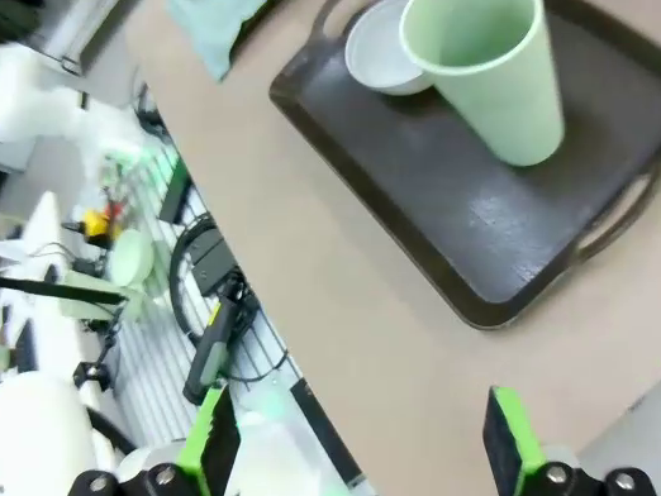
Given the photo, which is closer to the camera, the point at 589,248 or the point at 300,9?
the point at 589,248

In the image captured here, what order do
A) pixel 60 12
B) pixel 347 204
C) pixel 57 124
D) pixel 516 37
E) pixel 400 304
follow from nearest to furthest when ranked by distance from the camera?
1. pixel 516 37
2. pixel 400 304
3. pixel 347 204
4. pixel 57 124
5. pixel 60 12

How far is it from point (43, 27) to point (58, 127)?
3601 millimetres

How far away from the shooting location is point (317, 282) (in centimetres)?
45.3

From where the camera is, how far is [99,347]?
914mm

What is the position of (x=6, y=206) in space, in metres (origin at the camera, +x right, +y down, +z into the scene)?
(-3.422, -0.464, 3.997)

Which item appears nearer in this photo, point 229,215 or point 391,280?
point 391,280

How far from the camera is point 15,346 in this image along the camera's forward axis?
1115mm

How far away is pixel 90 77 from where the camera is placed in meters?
3.275

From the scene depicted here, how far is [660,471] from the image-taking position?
75.8 centimetres

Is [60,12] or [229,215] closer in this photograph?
[229,215]

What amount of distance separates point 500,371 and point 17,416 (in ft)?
1.317

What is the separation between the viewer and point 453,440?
0.341m

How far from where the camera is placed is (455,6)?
0.266 metres

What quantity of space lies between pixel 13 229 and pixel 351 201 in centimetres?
366.1

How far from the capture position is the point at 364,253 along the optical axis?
16.92 inches

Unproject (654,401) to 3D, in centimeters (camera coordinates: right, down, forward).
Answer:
(73.1, 34.5, 81.5)

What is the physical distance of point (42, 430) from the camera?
30.4 cm

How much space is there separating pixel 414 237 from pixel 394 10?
231 millimetres

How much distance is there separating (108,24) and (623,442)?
4.401 m

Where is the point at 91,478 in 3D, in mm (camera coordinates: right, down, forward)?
(-53, 50, 83)

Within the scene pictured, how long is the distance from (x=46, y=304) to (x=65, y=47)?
364.8cm

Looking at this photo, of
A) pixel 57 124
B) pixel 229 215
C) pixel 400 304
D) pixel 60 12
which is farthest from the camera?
pixel 60 12
